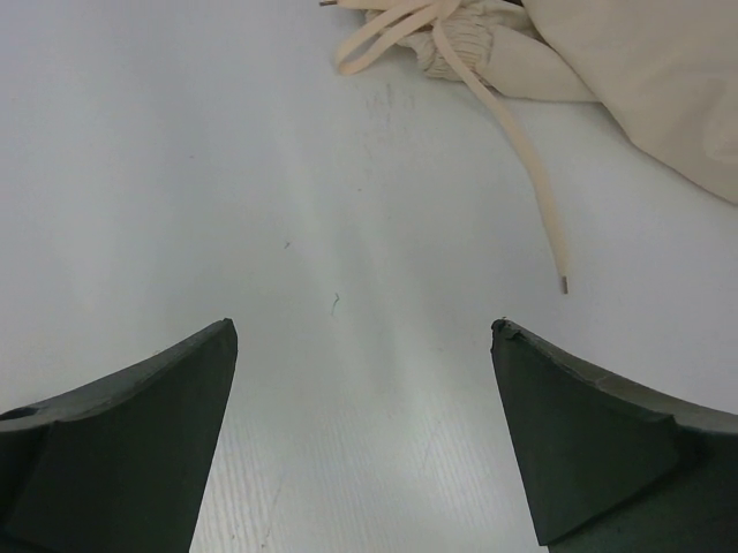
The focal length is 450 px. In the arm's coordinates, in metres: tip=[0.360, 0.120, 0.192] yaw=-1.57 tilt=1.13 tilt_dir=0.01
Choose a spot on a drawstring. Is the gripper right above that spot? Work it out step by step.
Drawstring: pixel (411, 16)
Spot straight below the gripper: (369, 361)
Error right in the picture ≈ 0.031 m
Error up in the picture ≈ 0.255 m
Picture right, in the arm's axes = (cos(yaw), sin(yaw)) = (cos(-1.57), sin(-1.57)) = (0.001, -1.000)
Picture up, in the arm's axes = (-sin(yaw), cos(yaw)) = (1.000, 0.001)
Move = error right × picture right + error up × picture up = 0.031 × (0.001, -1.000) + 0.255 × (1.000, 0.001) = (0.255, -0.031) m
Target = tip + move = (0.360, 0.120) + (0.255, -0.031) = (0.615, 0.089) m
Distance to move = √(0.255² + (-0.031)²) = 0.257 m
Lined up (within 0.02 m)? 0.257 ≥ 0.02, so no
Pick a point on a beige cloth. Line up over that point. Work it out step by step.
Beige cloth: pixel (657, 60)
Spot straight below the gripper: (369, 361)
Error right in the picture ≈ 0.206 m
Error up in the picture ≈ 0.209 m
Picture right, in the arm's axes = (cos(yaw), sin(yaw)) = (cos(-1.57), sin(-1.57)) = (0.001, -1.000)
Picture up, in the arm's axes = (-sin(yaw), cos(yaw)) = (1.000, 0.001)
Move = error right × picture right + error up × picture up = 0.206 × (0.001, -1.000) + 0.209 × (1.000, 0.001) = (0.209, -0.206) m
Target = tip + move = (0.360, 0.120) + (0.209, -0.206) = (0.569, -0.086) m
Distance to move = √(0.209² + (-0.206)²) = 0.293 m
Already lined up (within 0.02 m)? 0.293 ≥ 0.02, so no
